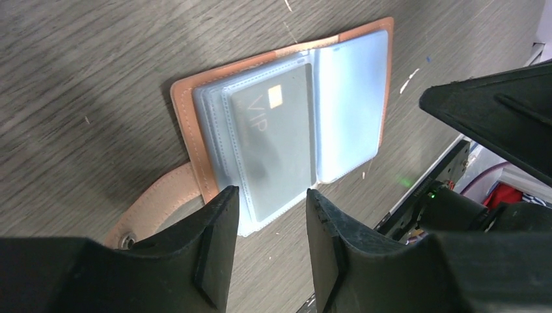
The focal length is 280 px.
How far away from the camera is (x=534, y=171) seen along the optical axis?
14.0 centimetres

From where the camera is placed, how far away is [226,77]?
13.3 centimetres

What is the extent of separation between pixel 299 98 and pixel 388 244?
0.339ft

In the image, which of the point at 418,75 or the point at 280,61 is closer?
the point at 280,61

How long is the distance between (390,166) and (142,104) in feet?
0.782

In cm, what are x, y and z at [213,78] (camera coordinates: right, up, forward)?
(-2.9, 3.7, 13.1)

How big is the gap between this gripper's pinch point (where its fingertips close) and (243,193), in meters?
0.019

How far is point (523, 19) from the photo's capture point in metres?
0.334

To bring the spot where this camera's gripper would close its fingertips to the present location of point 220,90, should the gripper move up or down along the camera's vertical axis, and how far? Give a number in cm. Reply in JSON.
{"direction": "up", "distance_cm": 4.9}

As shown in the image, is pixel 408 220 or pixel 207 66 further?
pixel 408 220

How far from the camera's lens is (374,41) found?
17.7 centimetres

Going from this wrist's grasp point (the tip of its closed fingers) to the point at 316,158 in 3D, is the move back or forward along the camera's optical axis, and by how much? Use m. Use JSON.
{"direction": "forward", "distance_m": 0.040}

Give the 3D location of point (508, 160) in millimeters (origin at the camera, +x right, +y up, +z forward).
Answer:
(122, -1, 146)

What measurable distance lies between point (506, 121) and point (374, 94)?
0.078m

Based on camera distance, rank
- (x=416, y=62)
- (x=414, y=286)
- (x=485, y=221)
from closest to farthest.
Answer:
(x=414, y=286), (x=416, y=62), (x=485, y=221)

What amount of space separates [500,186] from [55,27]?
0.759 metres

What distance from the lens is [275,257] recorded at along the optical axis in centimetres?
22.5

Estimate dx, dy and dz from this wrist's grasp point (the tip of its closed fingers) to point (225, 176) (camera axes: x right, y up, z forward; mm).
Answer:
(-24, 8, 1)

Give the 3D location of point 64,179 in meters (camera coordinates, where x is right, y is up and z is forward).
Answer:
(-0.085, -0.009, 0.112)

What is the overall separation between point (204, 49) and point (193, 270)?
9.5 centimetres

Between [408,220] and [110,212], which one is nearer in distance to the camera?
[110,212]

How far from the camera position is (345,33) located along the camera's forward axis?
16.8 centimetres

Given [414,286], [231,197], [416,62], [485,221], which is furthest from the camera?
[485,221]

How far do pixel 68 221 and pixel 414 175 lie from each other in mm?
325

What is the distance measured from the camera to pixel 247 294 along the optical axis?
0.731 feet

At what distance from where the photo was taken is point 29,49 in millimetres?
91

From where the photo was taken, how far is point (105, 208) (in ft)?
0.417
